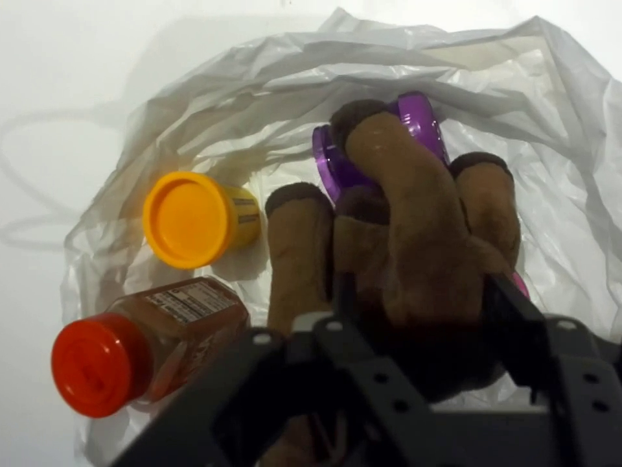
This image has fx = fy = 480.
**How much further away from here is the orange-lidded can at column 186, row 220 than point column 403, row 290 (cm)? Round it. Say it as you would aloud.**
Nine centimetres

**How much further away from here is the red-capped jar at column 183, row 341 than the brown plush toy at column 429, row 215 (cm)? Round it. Say it as you would aloud.**
Seven centimetres

**What distance is there between the red-capped jar at column 183, row 341 and the brown plush toy at column 429, row 215 (cm)? Round it. Say it as you would aloud.**
Fourteen centimetres

**Distance, point column 520, row 174 to the orange-lidded can at column 186, row 220 (cm)? Round it. Say it as you would aloud.**
Seventeen centimetres

